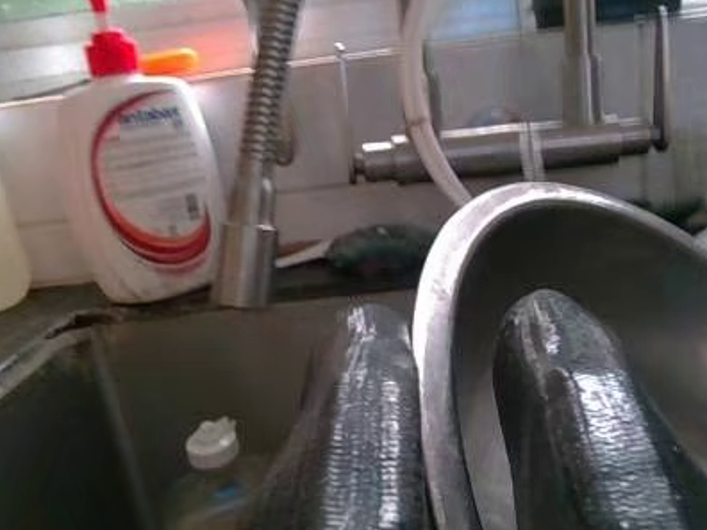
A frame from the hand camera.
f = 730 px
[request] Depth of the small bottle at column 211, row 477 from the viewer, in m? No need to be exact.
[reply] 0.41 meters
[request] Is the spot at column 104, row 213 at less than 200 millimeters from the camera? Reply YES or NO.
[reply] NO
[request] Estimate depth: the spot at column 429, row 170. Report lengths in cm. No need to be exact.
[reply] 41 centimeters
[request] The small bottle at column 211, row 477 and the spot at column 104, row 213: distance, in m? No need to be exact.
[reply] 0.17 meters
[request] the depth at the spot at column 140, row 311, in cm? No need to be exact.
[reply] 45 centimeters
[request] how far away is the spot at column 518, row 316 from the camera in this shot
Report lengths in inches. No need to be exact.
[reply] 4 inches
